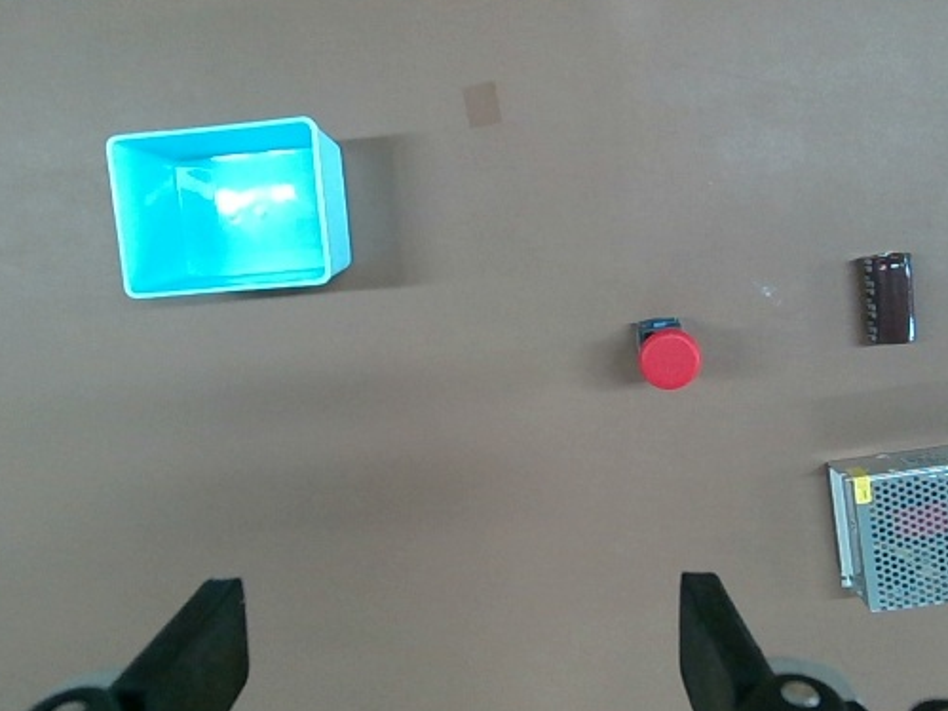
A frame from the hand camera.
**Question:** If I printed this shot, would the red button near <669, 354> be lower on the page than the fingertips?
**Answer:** No.

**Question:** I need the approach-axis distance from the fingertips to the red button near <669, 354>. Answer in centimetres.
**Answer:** ~30.3 cm.

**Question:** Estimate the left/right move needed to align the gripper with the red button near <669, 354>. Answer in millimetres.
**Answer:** 108 mm to the right.

